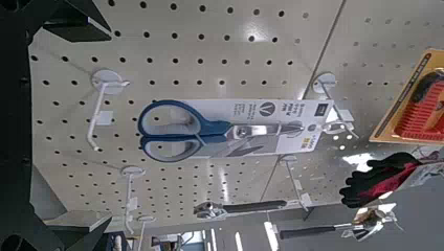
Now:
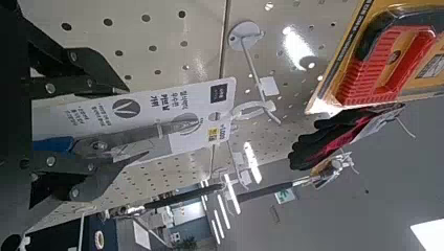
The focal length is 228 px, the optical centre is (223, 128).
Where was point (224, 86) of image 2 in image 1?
[326, 105]
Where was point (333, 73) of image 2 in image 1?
[394, 111]
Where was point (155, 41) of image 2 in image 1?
[268, 78]
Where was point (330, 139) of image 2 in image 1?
[380, 180]
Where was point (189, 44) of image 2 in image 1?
[287, 83]
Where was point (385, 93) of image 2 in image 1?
[434, 133]
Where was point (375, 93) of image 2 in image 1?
[426, 131]
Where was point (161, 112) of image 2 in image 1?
[285, 116]
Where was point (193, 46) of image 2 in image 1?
[289, 85]
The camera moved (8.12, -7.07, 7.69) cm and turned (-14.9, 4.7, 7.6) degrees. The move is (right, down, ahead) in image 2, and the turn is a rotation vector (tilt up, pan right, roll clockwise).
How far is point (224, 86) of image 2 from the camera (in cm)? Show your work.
Same point in image 1: (326, 105)
Lens distortion: small
With the camera's turn undone = (326, 105) rotated by (14.9, -4.7, -7.6) degrees = (302, 31)
Shift in x = 302 − 224 = 78 px
Pixels from centre = 302 − 223 = 79 px
Depth = (focal length × move right − pixels from centre × move ahead) / shift = (228 × 8.12 − 79 × 7.69) / 78 = (1851.36 − 607.51) / 78 = 1243.85 / 78 = 15.9 cm
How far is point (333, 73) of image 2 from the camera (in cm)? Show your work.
Same point in image 1: (394, 111)
Lens distortion: small
With the camera's turn undone = (394, 111) rotated by (14.9, -4.7, -7.6) degrees = (369, 30)
Shift in y = 30 − 73 = -43 px
Pixels from centre = 30 − 128 = -98 px
Depth = (focal length × move down − pixels from centre × move ahead) / shift = (228 × (-7.07) − (-98) × 7.69) / (-43) = (-1611.96 − (-753.62)) / (-43) = -858.34 / (-43) = 20.0 cm
